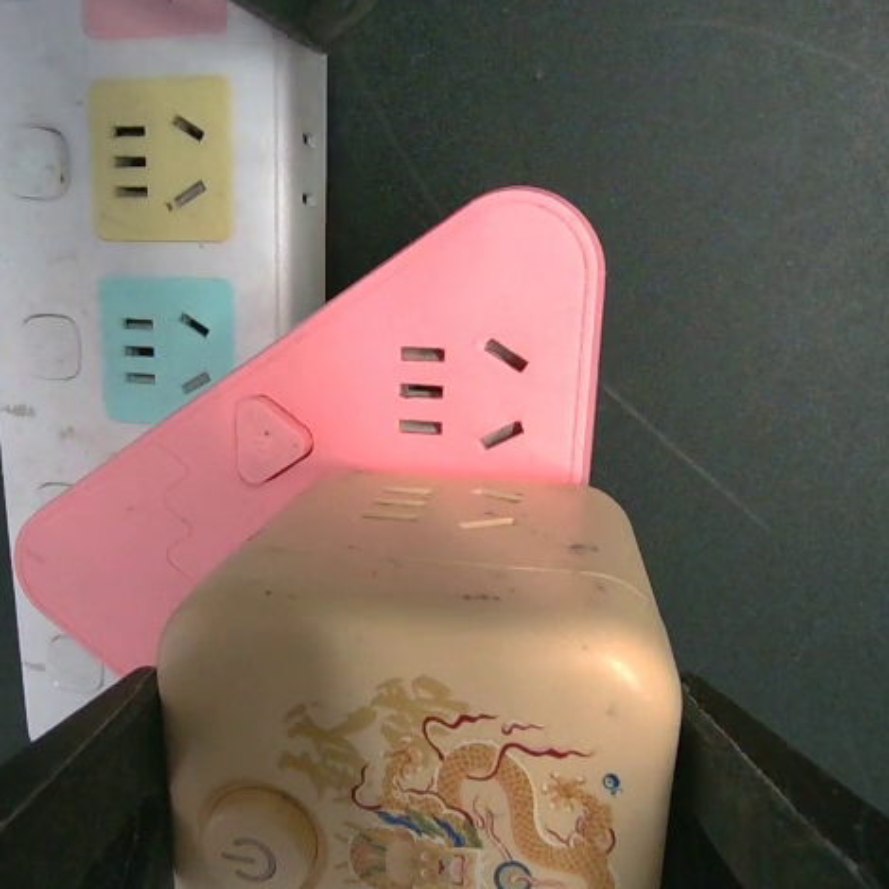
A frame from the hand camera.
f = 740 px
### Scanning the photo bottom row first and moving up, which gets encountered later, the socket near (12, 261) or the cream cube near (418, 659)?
the socket

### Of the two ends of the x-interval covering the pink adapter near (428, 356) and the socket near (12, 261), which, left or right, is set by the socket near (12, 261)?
left

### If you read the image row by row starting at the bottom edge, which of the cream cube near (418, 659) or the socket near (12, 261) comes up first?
the cream cube

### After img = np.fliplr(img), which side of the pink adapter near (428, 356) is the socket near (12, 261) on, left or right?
right

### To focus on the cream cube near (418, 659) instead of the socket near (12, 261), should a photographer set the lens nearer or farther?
nearer

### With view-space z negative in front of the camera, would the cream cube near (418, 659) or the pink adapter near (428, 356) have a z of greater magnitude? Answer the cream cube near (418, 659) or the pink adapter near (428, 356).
the pink adapter

